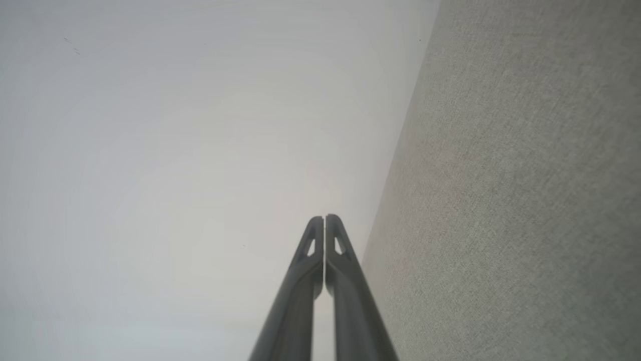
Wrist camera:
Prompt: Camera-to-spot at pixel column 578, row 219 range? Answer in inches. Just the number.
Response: 4.8

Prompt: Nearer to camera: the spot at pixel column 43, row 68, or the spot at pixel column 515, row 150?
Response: spot at pixel column 515, row 150

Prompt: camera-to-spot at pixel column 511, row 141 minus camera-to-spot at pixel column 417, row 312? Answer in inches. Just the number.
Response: -4.1

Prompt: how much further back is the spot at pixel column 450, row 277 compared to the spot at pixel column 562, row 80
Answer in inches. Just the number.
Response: 3.4

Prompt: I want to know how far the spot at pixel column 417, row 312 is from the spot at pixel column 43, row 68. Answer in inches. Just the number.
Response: 29.6

